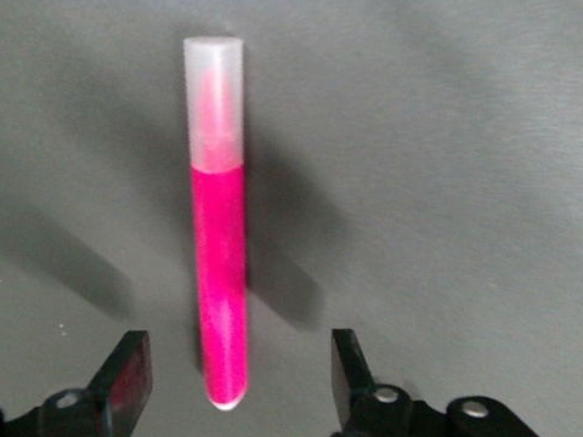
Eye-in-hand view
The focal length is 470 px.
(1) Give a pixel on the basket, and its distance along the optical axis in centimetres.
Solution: Not visible
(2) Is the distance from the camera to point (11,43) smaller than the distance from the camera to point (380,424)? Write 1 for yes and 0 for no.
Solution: 0
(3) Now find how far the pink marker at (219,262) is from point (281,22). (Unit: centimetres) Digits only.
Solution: 7.5
